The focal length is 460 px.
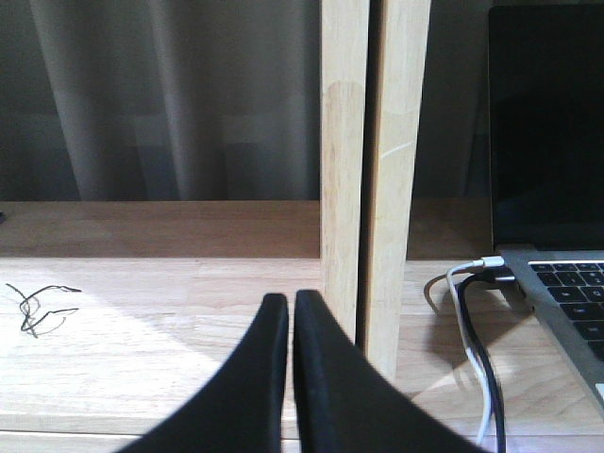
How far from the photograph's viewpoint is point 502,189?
427 millimetres

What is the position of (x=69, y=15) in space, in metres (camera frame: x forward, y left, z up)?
(0.547, 0.258, 0.222)

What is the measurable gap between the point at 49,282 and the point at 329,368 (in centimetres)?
39.4

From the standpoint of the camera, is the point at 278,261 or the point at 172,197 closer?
the point at 278,261

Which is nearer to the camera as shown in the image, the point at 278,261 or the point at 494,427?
the point at 494,427

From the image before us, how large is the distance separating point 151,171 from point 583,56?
0.506 metres

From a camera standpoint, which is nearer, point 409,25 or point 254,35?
point 409,25

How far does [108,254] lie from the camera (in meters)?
0.446

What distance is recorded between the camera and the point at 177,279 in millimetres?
404

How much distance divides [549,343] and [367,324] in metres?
0.162

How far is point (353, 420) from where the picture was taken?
6.5 centimetres

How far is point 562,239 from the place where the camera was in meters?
0.422

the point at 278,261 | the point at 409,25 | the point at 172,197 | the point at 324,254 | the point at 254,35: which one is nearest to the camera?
the point at 409,25

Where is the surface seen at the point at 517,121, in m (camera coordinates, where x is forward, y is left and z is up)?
(0.427, -0.206, 0.077)

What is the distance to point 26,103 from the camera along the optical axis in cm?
60.3

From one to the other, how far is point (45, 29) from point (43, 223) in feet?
0.757

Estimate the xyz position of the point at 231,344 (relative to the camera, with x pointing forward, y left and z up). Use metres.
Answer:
(0.331, 0.042, -0.098)

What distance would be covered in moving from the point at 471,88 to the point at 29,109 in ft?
1.801

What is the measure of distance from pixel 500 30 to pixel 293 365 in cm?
42.4

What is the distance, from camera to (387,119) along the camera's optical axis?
0.200 metres

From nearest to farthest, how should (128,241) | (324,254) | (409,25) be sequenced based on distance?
1. (409,25)
2. (324,254)
3. (128,241)

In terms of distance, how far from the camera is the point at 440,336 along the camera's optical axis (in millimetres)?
341

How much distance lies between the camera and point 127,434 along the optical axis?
0.941 feet
